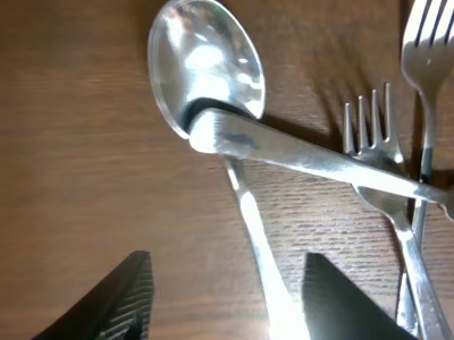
Q1. If a zoomed-in crop is centered on the metal fork at pixel x=429, y=50 and I want it on the long metal handle at pixel x=228, y=135 instead, which way do I slide the crop, right or left?
A1. Left.

Q2. To keep the metal fork at pixel x=429, y=50 from colliding with the long metal handle at pixel x=228, y=135, which sideways direction in the image should it not be moved, right or left?
A2. Left.

